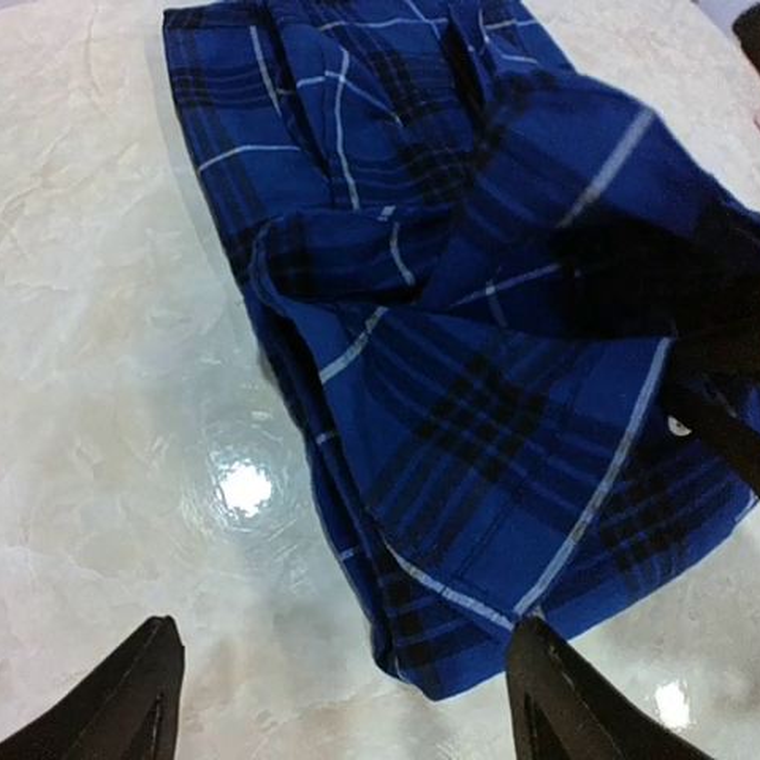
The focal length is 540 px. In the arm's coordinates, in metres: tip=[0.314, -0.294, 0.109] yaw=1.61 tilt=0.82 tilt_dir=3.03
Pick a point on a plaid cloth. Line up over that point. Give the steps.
Plaid cloth: at (531, 494)
Spot straight below the gripper: (301, 610)
Error right in the image ≈ 0.065 m
Error up in the image ≈ 0.036 m
Image right, in the arm's axes = (cos(yaw), sin(yaw)) = (cos(1.61), sin(1.61)) = (-0.039, 0.999)
Image up, in the arm's axes = (-sin(yaw), cos(yaw)) = (-0.999, -0.039)
Move = error right × image right + error up × image up = 0.065 × (-0.039, 0.999) + 0.036 × (-0.999, -0.039) = (-0.038, 0.064) m
Target = tip + move = (0.314, -0.294) + (-0.038, 0.064) = (0.276, -0.230) m
Distance to move = √((-0.038)² + 0.064²) = 0.074 m
Already lined up (within 0.02 m)? 0.074 ≥ 0.02, so no
